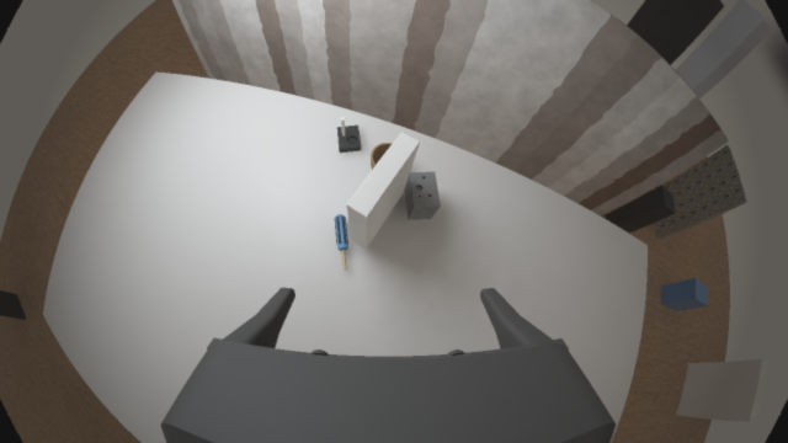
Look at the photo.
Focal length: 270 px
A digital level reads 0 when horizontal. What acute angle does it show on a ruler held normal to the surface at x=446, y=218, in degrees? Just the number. 90
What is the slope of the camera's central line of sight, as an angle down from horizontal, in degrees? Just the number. 71
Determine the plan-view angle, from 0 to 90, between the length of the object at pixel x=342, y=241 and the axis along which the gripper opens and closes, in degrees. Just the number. 82
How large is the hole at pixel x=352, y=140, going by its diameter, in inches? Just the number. 1
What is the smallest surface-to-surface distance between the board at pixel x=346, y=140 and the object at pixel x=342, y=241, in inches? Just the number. 6
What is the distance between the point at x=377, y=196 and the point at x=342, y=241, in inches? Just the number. 7
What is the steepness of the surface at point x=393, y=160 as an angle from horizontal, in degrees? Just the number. 0
